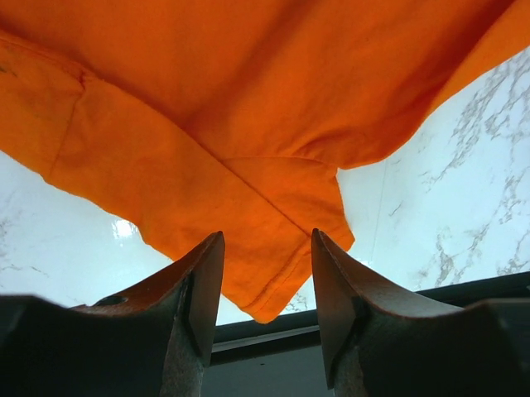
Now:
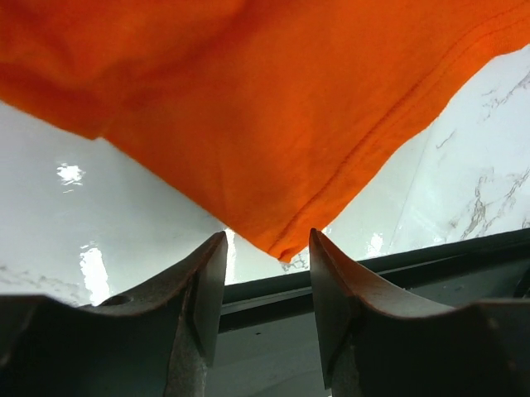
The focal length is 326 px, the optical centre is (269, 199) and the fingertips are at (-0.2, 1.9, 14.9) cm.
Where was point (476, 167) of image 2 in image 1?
[431, 227]
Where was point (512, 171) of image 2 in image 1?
[468, 228]
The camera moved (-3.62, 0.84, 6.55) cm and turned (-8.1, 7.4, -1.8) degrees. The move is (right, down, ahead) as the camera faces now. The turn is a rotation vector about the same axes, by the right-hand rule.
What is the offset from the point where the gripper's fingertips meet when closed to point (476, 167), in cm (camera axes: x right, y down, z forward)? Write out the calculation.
In image 1: (431, 227)
Lens distortion: small
Without the rotation = (431, 227) rotated by (8.1, -7.4, 1.8) degrees = (381, 185)
Parallax in x = 381 − 476 = -95 px
Pixels from centre = 381 − 269 = 112 px
Depth = (focal length × move right − pixels from centre × move ahead) ÷ parallax = (326 × (-3.62) − 112 × 6.55) ÷ (-95) = (-1180.12 − 733.6) ÷ (-95) = -1913.72 ÷ (-95) = 20.1 cm
Right of the camera = (x − centre x) × depth ÷ focal length = (476 − 269) × 20.1 ÷ 326 = 12.8 cm
Down from the camera = (y − centre y) × depth ÷ focal length = (167 − 199) × 20.1 ÷ 326 = -2.0 cm
Offset = (right, down, depth) − fingertips = (12.8, -2.0, 20.1) − (-0.2, 1.9, 14.9) = (13.0, -3.9, 5.2) cm
Between the fingers? no
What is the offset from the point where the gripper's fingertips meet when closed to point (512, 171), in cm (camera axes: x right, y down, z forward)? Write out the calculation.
In image 1: (468, 228)
Lens distortion: small
Without the rotation = (468, 228) rotated by (8.1, -7.4, 1.8) degrees = (413, 187)
Parallax in x = 413 − 512 = -99 px
Pixels from centre = 413 − 269 = 144 px
Depth = (focal length × move right − pixels from centre × move ahead) ÷ parallax = (326 × (-3.62) − 144 × 6.55) ÷ (-99) = (-1180.12 − 943.2) ÷ (-99) = -2123.32 ÷ (-99) = 21.4 cm
Right of the camera ≈ 16.2 cm
Down from the camera ≈ -1.9 cm
Offset = (right, down, depth) − fingertips = (16.2, -1.9, 21.4) − (-0.2, 1.9, 14.9) = (16.4, -3.8, 6.5) cm
Between the fingers? no
